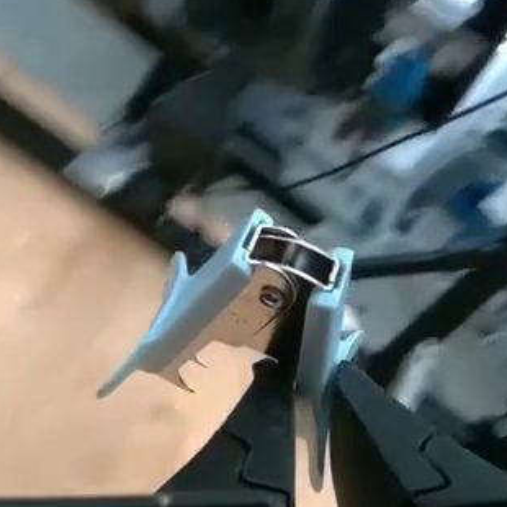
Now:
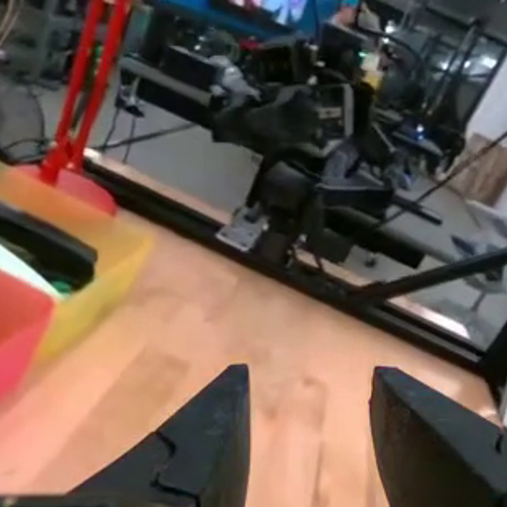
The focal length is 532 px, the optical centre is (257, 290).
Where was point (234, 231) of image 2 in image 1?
[97, 161]
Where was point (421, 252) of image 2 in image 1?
[323, 216]
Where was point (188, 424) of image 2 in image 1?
on the gripper
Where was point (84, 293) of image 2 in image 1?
out of view
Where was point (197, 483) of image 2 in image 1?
on the gripper
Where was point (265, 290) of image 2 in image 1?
[126, 255]
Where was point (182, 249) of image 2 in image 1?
[14, 179]
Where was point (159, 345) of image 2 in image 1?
out of view
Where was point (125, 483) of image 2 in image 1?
on the gripper
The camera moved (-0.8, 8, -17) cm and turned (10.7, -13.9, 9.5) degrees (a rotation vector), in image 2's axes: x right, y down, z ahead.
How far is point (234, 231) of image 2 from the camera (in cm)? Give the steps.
Match in image 1: (97, 161)
Lens distortion: small
With the camera's turn undone = (97, 161) rotated by (-10.7, 13.9, -9.5) degrees = (223, 282)
Shift in y = 282 − 231 = 51 px
Pixels from centre = 282 − 290 = -8 px
Depth = (focal length × move down − pixels from centre × move ahead) ÷ shift = (532 × 8 − (-8) × (-17)) ÷ 51 = (4256 − 136) ÷ 51 = 4120 ÷ 51 = 80.8 cm
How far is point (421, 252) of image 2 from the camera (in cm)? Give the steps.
Match in image 1: (323, 216)
Lens distortion: small
With the camera's turn undone = (323, 216) rotated by (-10.7, 13.9, -9.5) degrees = (453, 293)
Shift in y = 293 − 252 = 41 px
Pixels from centre = 293 − 290 = 3 px
Depth = (focal length × move down − pixels from centre × move ahead) ÷ shift = (532 × 8 − 3 × (-17)) ÷ 41 = (4256 − (-51)) ÷ 41 = 4307 ÷ 41 = 105.0 cm
